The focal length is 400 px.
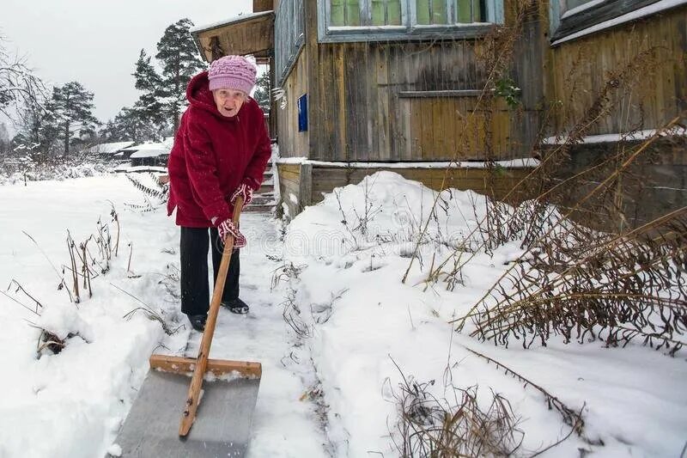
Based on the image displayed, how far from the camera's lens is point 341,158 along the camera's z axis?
5.14m

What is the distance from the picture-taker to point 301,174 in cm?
531

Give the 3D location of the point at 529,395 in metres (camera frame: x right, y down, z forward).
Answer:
(0.67, 0.60, 1.45)

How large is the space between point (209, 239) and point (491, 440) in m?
2.26

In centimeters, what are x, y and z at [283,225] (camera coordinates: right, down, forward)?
(-98, -6, 659)

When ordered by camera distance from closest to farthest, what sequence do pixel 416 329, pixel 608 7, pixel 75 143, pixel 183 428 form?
pixel 183 428, pixel 416 329, pixel 608 7, pixel 75 143

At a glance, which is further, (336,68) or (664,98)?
(336,68)

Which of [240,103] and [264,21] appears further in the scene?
[264,21]

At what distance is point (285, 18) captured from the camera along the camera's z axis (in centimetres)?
739

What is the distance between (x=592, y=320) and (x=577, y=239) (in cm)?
38

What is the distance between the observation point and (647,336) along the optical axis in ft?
4.93

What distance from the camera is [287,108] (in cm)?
784

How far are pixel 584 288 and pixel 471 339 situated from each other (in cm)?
55

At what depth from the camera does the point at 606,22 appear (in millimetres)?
3875

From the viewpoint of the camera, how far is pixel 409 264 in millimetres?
2879

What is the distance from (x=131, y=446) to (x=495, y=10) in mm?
5523

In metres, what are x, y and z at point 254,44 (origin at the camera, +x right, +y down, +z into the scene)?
(-2.33, -4.83, 10.55)

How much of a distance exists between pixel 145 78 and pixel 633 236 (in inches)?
1612

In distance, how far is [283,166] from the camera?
8.00 metres

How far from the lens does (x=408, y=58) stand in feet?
16.5

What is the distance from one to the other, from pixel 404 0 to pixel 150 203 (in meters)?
5.71

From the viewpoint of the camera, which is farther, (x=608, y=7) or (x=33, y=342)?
(x=608, y=7)

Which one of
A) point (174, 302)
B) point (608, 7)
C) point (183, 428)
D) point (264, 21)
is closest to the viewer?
point (183, 428)
